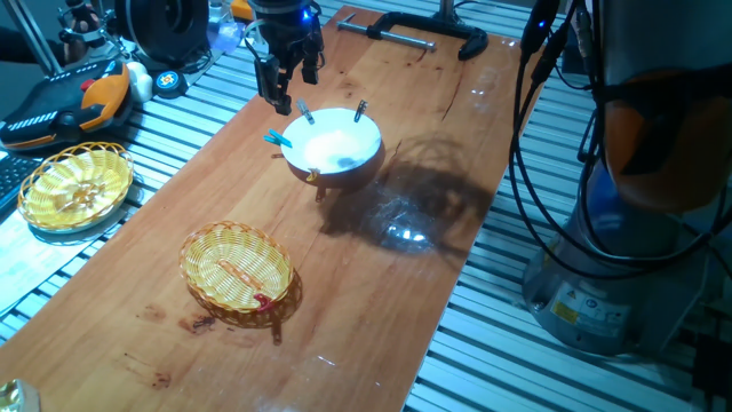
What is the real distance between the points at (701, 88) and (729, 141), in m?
0.05
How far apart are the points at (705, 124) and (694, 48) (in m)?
0.06
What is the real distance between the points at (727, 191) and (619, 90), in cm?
13.0
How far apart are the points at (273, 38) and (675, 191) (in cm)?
51.8
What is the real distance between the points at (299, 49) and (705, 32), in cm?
51.4
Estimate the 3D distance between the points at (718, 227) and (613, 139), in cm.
12.7
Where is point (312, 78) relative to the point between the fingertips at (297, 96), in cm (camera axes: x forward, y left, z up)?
1.8, -2.2, 3.3
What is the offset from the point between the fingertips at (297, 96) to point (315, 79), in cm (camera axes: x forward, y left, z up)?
1.7, -2.5, 3.1
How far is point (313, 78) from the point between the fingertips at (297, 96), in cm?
4.4
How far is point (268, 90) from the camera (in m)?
0.75
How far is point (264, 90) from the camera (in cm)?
75.1
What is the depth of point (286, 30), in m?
0.70
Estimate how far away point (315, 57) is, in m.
0.82
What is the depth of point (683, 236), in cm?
50.7
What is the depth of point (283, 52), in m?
0.74
